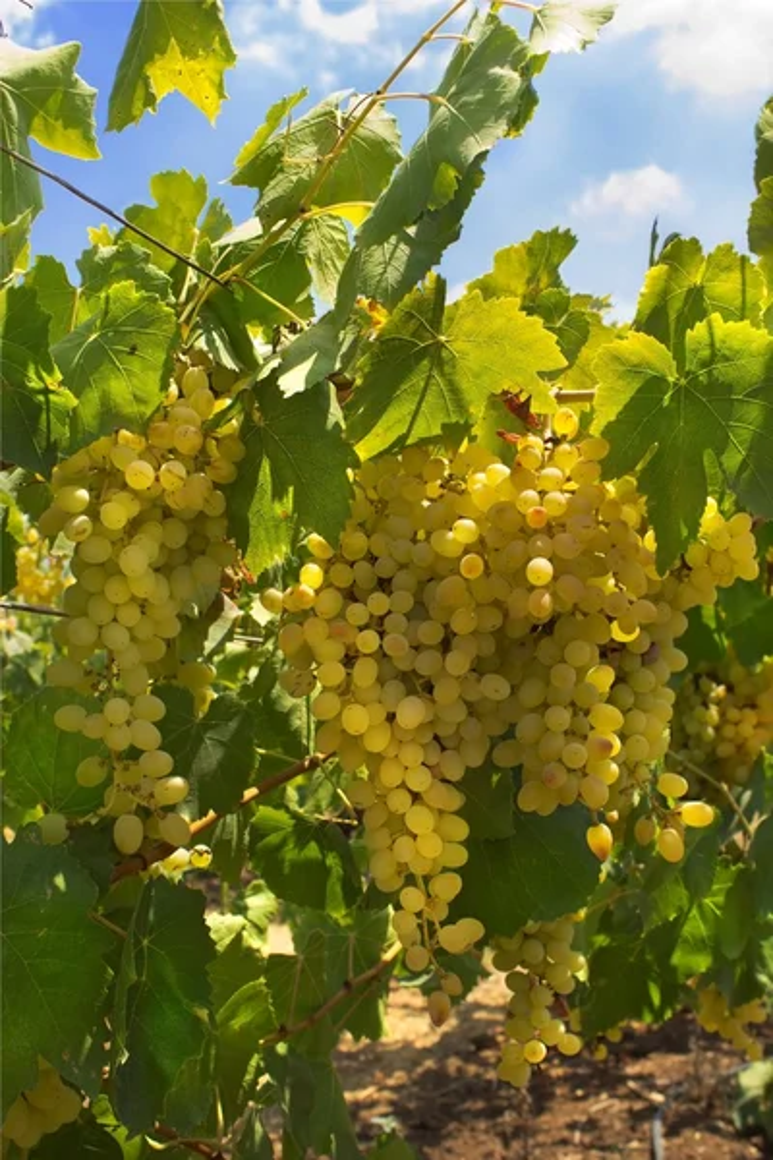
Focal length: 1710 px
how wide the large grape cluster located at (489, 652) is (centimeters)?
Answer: It measures about 27.7 centimeters.
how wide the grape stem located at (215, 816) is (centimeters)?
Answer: It measures about 0.7 centimeters.
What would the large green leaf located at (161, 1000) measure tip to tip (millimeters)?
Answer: Approximately 150 millimeters.
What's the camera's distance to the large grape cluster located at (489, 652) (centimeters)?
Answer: Its depth is about 101.4 centimeters.
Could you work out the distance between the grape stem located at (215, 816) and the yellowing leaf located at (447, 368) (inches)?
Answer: That's roughly 13.5 inches.
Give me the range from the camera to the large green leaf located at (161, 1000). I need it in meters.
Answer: Approximately 1.043 meters.
